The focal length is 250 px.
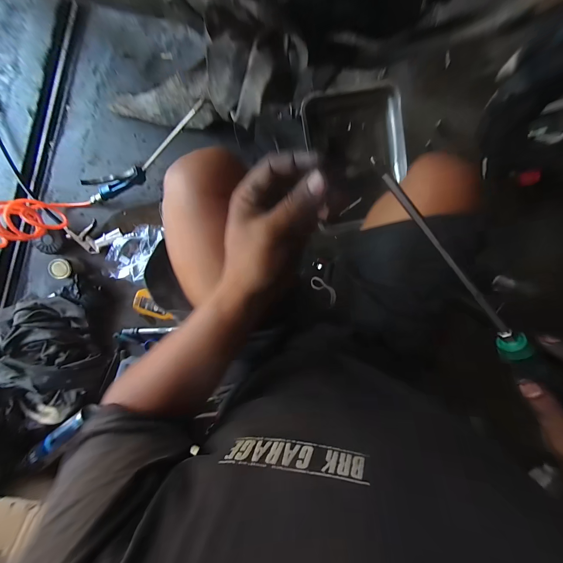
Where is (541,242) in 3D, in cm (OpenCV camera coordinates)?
(76.3, -11.4, 71.9)

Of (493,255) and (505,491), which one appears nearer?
(505,491)

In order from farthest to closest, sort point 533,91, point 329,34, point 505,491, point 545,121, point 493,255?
1. point 493,255
2. point 545,121
3. point 533,91
4. point 329,34
5. point 505,491

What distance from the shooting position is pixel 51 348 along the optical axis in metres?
0.59

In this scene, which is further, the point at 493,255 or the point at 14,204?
the point at 493,255

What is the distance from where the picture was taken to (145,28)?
58.8cm

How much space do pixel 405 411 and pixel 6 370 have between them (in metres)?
0.87

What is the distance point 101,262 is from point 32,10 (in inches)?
23.29

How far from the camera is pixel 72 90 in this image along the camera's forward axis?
0.60 metres

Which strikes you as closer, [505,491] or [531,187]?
[505,491]

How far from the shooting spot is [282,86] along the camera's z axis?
36.0 cm

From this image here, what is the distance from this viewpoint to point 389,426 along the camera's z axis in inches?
9.72

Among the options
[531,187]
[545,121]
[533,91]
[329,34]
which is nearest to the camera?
[329,34]

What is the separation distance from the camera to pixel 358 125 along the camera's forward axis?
0.65m

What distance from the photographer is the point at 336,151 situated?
661mm

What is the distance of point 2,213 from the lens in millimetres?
516

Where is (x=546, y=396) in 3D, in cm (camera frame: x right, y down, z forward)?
(23.2, 10.0, 21.5)

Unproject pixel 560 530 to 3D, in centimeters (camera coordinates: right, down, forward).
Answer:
(19.4, 17.3, 17.1)

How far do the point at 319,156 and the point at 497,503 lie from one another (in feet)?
2.27

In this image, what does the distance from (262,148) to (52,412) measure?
0.89m

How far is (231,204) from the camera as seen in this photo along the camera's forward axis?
0.20 meters

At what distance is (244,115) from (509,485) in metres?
0.48

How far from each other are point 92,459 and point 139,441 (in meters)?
0.04
